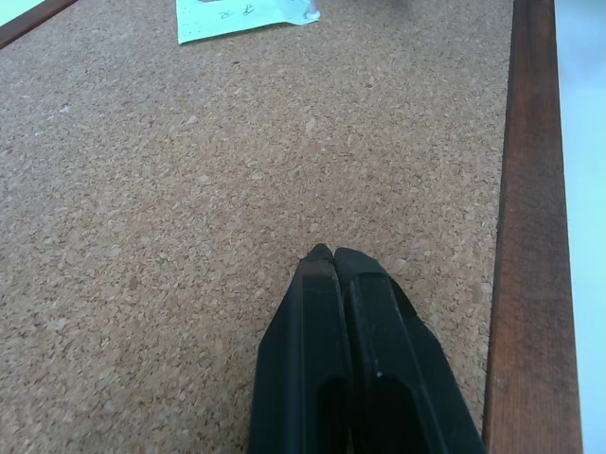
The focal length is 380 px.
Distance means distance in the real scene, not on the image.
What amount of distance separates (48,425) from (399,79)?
0.544 ft

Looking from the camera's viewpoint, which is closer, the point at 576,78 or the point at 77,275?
the point at 77,275

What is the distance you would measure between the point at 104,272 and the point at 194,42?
0.452 feet

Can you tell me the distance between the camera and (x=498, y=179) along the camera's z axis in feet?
0.40

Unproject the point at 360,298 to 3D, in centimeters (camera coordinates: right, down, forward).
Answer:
(1.2, 1.4, 7.6)

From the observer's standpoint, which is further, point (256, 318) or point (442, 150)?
point (442, 150)

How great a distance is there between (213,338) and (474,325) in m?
0.07

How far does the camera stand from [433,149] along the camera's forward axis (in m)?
0.13

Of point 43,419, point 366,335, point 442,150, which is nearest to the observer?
point 366,335

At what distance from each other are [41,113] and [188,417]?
153mm

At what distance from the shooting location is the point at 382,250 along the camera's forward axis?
0.355ft

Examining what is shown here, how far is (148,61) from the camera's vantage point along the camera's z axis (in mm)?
184

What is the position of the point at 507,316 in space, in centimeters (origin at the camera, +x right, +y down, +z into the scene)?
(5.1, 2.2, 9.3)

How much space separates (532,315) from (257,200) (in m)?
0.09

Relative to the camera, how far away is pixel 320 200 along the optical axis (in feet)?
0.40

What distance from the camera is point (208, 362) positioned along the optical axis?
9.2 cm

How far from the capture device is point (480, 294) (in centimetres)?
9.8

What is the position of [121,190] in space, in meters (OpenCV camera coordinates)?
(-0.063, -0.014, 0.130)

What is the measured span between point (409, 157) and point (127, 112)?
118 mm

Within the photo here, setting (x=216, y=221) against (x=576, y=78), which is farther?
(x=576, y=78)

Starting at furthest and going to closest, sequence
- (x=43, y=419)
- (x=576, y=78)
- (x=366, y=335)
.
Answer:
(x=576, y=78) → (x=43, y=419) → (x=366, y=335)

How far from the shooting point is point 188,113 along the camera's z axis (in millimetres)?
155

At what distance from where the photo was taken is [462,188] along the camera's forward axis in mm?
120
